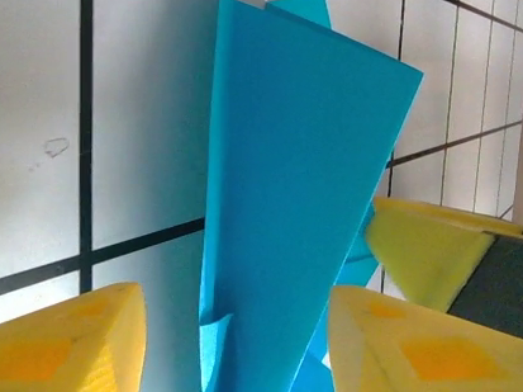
What move do the gripper fingers need, in their own frame, to reach the teal-blue paper seen at (312, 104)?
Right: 2.3 centimeters; up: 1.3 centimeters; forward: 6.4 centimeters
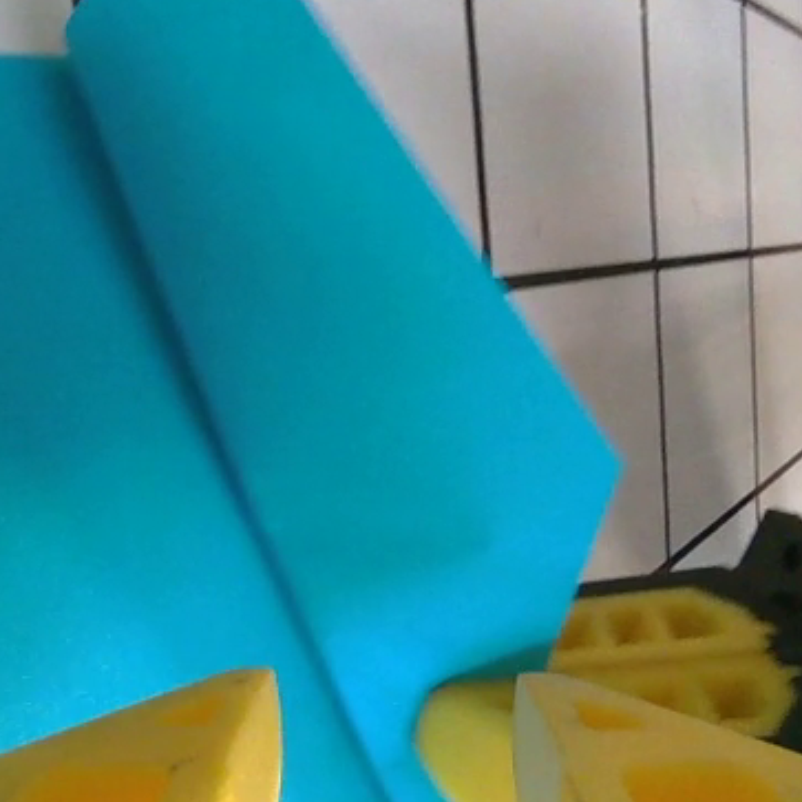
What move do the gripper fingers need, in their own frame, to reach the teal paper sheet seen at (180, 401)?
Left: 3.3 centimeters; up: 1.1 centimeters; forward: 5.2 centimeters
